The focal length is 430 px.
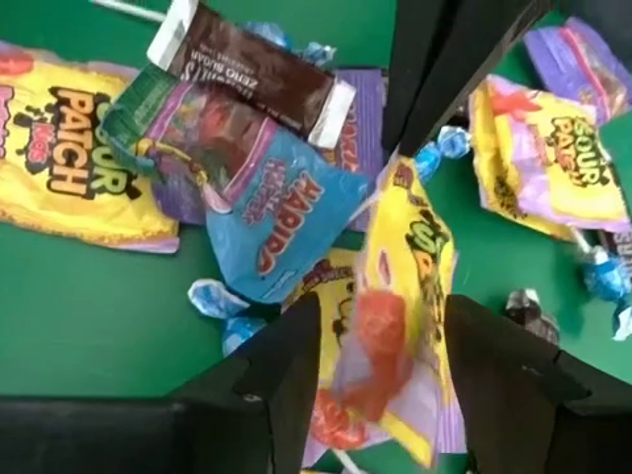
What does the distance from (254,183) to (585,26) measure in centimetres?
25.6

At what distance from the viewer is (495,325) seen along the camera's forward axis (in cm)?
8.3

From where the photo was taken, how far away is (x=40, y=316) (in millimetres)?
137

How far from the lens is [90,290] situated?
14.3 centimetres

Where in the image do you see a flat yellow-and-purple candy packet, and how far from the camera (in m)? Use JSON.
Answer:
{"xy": [52, 138], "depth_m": 0.137}

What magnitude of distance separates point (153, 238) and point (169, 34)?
0.07 m

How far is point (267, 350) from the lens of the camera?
0.07 meters

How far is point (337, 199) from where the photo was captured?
166mm

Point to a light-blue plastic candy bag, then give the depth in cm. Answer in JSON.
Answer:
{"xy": [277, 227], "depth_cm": 14.6}

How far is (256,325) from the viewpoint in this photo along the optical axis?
0.14 metres

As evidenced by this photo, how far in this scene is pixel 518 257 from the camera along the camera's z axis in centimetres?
20.8

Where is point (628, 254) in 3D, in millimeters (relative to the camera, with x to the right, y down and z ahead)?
(168, 10, 221)

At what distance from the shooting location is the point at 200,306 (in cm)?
14.5

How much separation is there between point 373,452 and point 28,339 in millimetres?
124

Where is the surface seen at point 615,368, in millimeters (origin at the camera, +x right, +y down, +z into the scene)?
(151, 66, 208)

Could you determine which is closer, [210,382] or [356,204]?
[210,382]

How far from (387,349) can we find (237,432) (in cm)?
5.7

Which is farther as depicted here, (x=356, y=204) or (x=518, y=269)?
(x=518, y=269)

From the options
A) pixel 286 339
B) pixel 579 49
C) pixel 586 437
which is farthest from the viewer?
pixel 579 49
